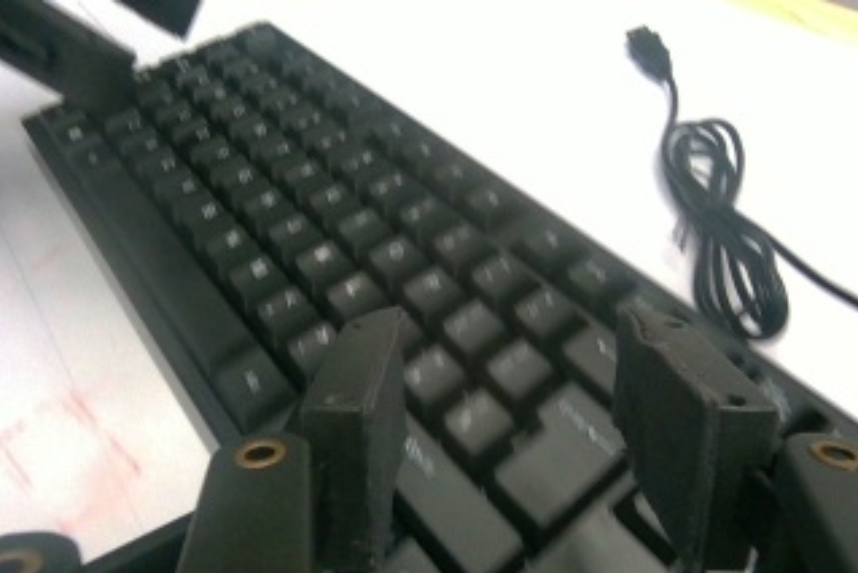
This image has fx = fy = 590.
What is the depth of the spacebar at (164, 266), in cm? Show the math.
True size ≈ 1.6 cm
Endpoints: (144, 280), (186, 252)
Apparent size = √((186 − 144)² + (280 − 252)²) = 50 px
Distance from the camera = focal length × true size ÷ apparent size = 590 × 1.6 ÷ 50 = 18.9 cm
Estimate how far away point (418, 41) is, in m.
0.32
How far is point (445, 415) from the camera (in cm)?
15.3
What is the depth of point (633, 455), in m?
0.10
